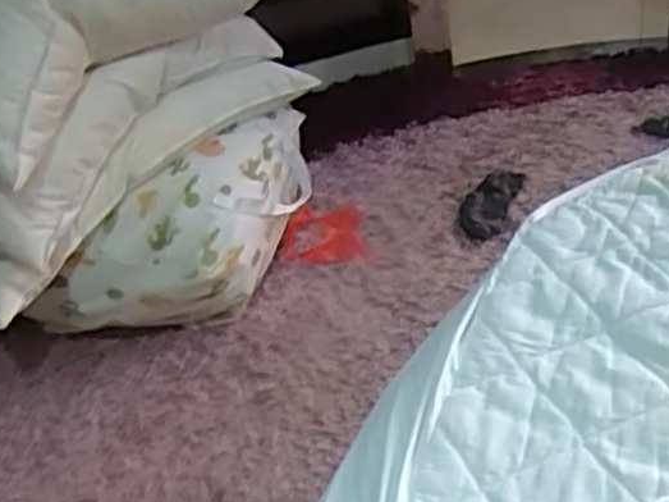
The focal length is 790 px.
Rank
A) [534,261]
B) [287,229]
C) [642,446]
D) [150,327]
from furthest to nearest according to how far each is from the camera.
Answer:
[287,229] → [150,327] → [534,261] → [642,446]

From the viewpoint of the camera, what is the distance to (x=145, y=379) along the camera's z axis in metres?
1.577

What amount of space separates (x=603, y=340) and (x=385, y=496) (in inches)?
9.89

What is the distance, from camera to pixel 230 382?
4.967 feet

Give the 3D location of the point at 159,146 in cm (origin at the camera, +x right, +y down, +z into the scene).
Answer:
(-32.7, -20.4, 161.0)

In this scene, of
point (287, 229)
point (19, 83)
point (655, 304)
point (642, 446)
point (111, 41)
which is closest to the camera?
point (642, 446)

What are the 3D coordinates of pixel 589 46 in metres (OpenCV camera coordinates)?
(0.716, -0.576, 2.107)

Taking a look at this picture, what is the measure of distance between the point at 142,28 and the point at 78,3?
4.56 inches

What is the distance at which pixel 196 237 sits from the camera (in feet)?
5.129

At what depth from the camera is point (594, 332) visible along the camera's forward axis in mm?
748

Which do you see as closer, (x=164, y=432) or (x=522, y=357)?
(x=522, y=357)

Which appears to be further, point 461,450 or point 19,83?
point 19,83

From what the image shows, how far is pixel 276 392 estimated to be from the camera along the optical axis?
1.474 m

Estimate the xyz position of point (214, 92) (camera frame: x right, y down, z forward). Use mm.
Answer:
(-240, -330, 1700)

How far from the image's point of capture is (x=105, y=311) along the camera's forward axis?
1593 millimetres

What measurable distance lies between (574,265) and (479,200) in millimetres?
944

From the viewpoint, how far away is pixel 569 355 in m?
0.738

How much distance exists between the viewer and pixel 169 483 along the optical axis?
1.369m

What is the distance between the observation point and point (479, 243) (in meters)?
1.642

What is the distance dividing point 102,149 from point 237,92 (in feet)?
1.030

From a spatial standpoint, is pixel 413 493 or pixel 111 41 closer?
pixel 413 493

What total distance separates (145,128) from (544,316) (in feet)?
3.444

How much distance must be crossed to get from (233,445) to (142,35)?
29.28 inches
